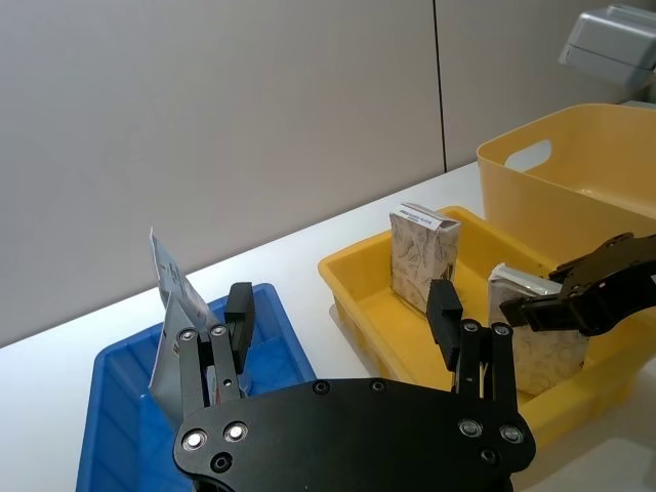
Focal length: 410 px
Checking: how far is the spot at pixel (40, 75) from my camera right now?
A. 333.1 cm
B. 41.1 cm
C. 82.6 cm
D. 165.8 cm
B. 41.1 cm

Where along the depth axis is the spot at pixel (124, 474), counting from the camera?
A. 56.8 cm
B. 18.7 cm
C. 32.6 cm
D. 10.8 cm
C. 32.6 cm

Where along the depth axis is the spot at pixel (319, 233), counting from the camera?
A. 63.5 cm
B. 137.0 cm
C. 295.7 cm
A. 63.5 cm

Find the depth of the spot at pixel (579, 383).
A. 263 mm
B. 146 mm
A. 263 mm

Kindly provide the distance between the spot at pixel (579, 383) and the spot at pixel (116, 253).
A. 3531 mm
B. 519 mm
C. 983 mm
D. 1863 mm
B. 519 mm

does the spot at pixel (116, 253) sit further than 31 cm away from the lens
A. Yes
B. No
A. Yes

